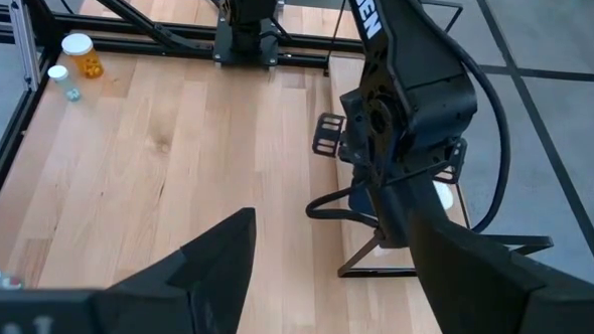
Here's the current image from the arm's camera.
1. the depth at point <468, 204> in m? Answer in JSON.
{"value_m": 1.531}
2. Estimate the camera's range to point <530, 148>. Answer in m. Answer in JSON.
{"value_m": 1.747}
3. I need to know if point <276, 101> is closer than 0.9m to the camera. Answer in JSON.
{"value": true}
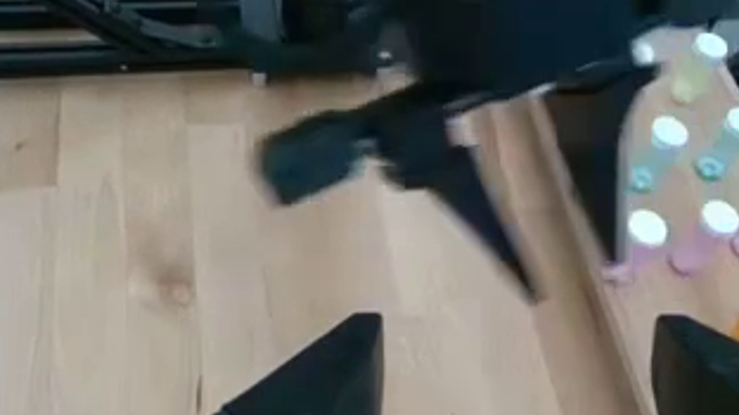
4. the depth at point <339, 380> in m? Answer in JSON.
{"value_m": 0.084}
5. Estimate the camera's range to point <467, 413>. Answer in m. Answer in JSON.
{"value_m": 0.516}
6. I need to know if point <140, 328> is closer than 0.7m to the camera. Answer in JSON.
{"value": true}
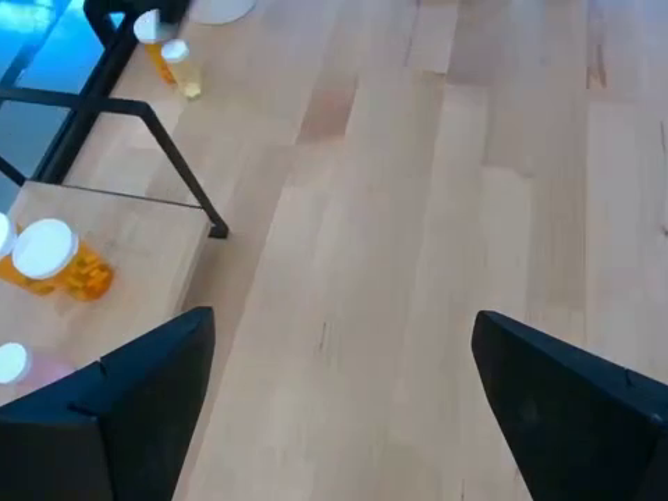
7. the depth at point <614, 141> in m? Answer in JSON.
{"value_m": 0.455}
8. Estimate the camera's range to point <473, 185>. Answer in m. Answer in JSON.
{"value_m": 0.441}
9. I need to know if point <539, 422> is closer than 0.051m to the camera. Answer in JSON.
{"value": false}
